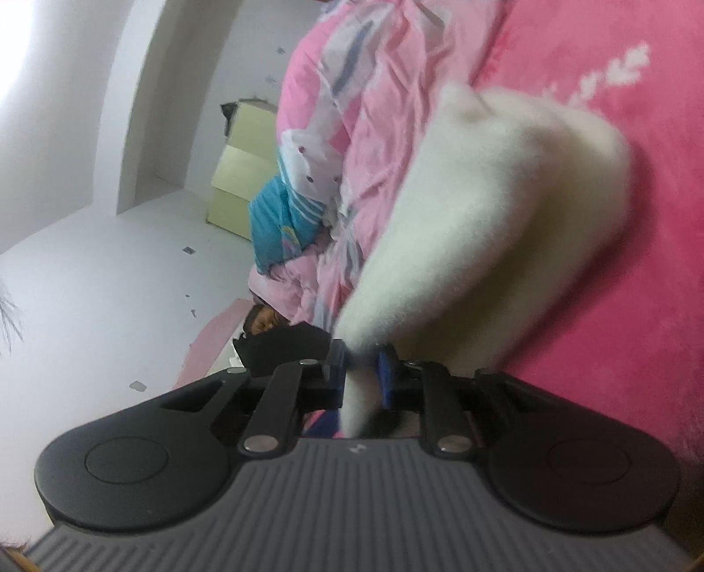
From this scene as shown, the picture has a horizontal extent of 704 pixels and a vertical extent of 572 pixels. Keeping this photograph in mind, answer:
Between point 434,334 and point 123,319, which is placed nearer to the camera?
point 434,334

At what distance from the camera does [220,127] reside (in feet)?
7.832

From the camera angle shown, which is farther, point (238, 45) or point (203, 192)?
point (203, 192)

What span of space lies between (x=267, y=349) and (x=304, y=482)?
71.3 cm

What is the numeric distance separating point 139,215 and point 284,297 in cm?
189.1

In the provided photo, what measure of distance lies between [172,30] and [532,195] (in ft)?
9.923

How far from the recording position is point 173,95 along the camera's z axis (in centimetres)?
225.4

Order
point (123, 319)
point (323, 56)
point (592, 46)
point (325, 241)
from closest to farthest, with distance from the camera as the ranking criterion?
point (592, 46)
point (323, 56)
point (325, 241)
point (123, 319)

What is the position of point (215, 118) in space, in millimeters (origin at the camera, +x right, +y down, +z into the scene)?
(-1223, -1313, 2356)

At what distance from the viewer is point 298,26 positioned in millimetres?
1955

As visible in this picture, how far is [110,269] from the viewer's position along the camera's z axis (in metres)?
1.619

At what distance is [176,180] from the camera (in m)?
2.628

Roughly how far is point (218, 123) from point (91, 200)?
1291 mm

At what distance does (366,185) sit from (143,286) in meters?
1.642

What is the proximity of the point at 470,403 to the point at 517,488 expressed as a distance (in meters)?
0.039

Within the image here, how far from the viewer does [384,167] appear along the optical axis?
629mm

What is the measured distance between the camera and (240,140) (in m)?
2.081

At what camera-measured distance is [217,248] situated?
222.5 cm

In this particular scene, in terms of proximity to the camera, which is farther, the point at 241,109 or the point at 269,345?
the point at 241,109

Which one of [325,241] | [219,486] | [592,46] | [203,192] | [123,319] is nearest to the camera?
[219,486]

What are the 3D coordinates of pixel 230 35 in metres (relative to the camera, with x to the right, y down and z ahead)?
(-1.068, -1.961, 2.011)

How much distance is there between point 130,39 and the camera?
4.830ft

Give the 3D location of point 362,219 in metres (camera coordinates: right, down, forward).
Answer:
(0.005, -0.110, 0.654)
